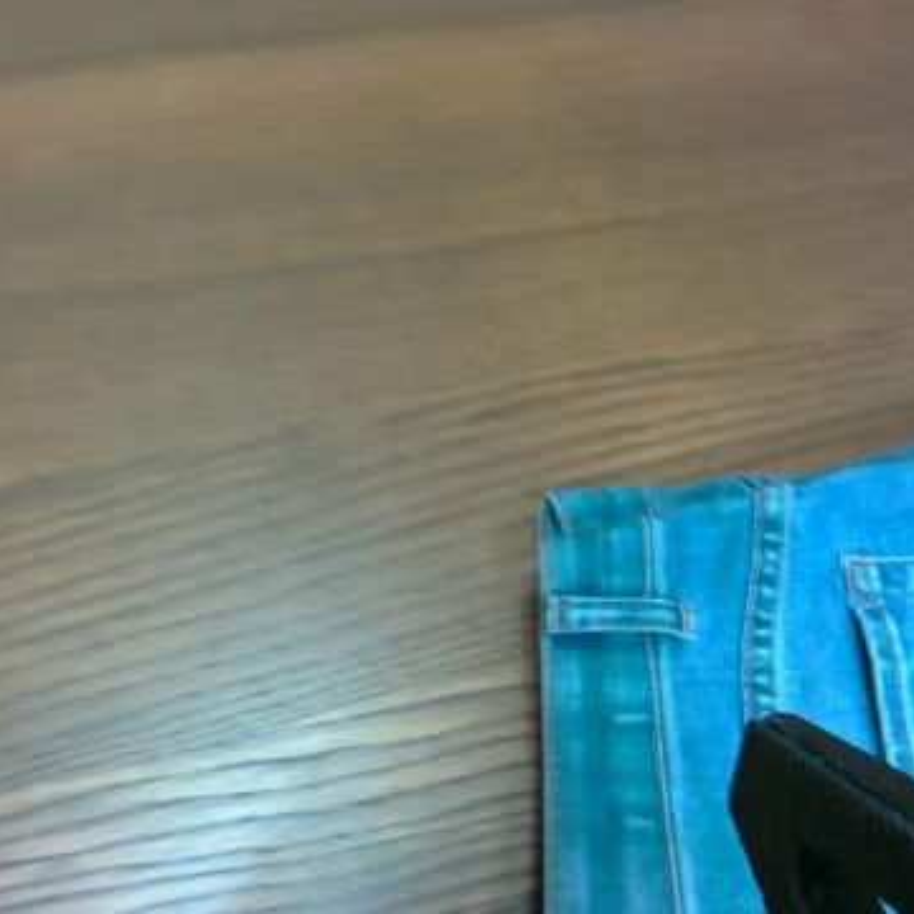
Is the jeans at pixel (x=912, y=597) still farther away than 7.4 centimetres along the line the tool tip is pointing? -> Yes.
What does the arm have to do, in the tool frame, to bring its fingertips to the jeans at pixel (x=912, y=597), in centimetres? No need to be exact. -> 18 centimetres to the right, 8 centimetres down, 16 centimetres forward.
